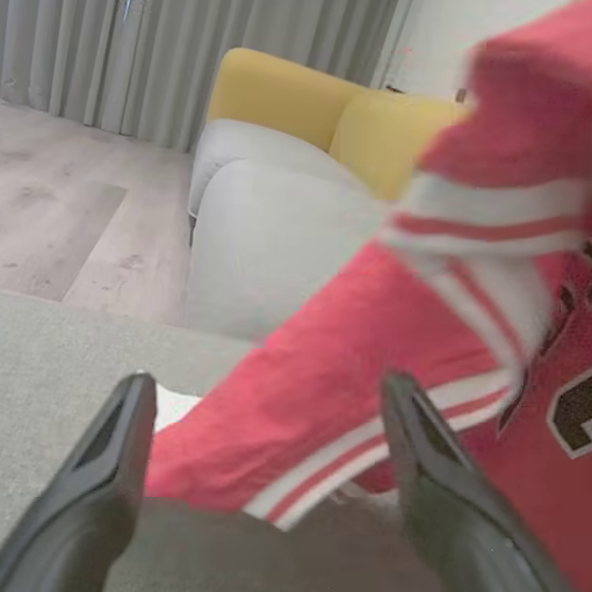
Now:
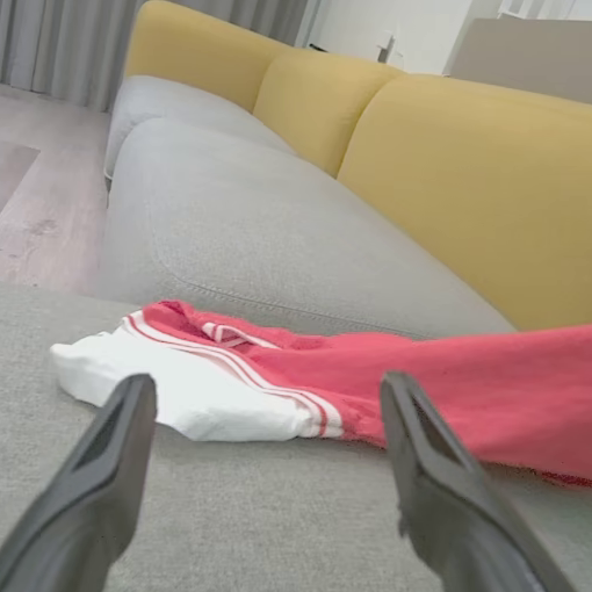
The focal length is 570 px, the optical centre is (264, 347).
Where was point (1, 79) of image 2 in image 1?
[93, 123]
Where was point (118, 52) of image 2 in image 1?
[201, 97]
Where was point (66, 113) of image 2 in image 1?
[152, 154]
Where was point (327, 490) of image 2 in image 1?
hidden
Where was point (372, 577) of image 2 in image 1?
out of view
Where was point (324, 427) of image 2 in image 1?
hidden
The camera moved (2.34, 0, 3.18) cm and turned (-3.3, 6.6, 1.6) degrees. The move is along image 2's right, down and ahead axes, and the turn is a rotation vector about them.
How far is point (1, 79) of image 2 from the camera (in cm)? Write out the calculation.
In image 1: (93, 123)
Lens distortion: small
Corrected for the turn = (93, 123) rotated by (3.3, -6.6, -1.6) degrees = (6, 79)
Parallax in x = 6 − 1 = 5 px, too small to triangulate
Estimated depth ≈ 313.5 cm
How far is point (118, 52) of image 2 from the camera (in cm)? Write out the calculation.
In image 1: (201, 97)
Lens distortion: small
Corrected for the turn = (201, 97) rotated by (3.3, -6.6, -1.6) degrees = (123, 54)
Parallax in x = 123 − 118 = 5 px, too small to triangulate
Estimated depth ≈ 321.0 cm
